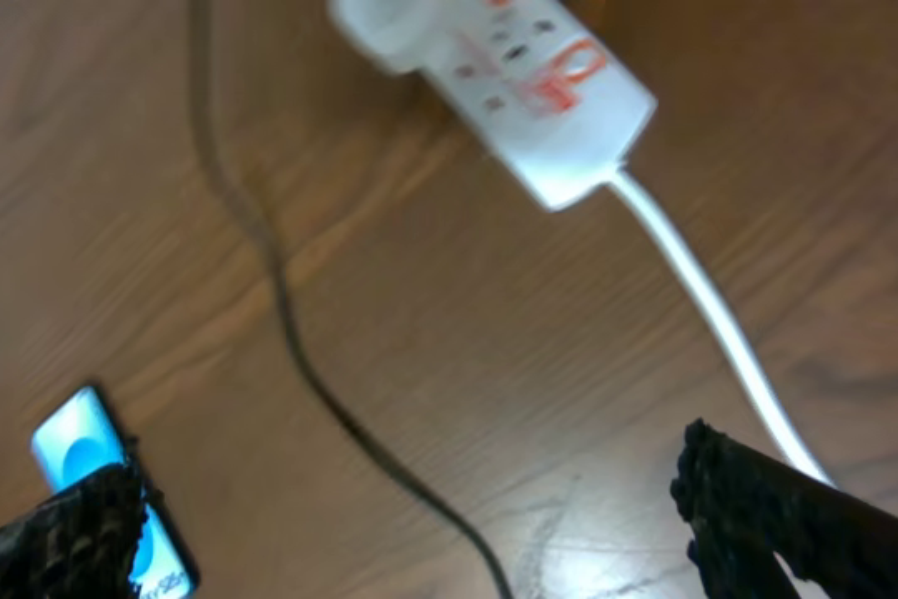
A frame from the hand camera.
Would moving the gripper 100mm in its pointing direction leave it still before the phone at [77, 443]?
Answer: yes
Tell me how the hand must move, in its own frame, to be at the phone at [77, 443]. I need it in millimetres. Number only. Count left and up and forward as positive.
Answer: +217, -176, +224
